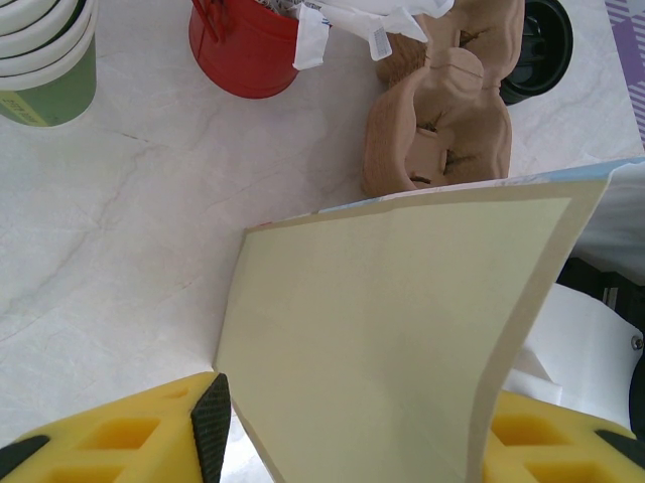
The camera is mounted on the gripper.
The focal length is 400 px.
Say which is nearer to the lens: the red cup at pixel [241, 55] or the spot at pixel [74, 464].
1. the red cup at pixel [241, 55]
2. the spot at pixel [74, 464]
2
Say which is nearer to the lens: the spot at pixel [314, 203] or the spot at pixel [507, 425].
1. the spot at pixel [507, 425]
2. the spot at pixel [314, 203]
1
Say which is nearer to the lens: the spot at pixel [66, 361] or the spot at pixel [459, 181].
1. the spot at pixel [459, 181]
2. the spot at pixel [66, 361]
2
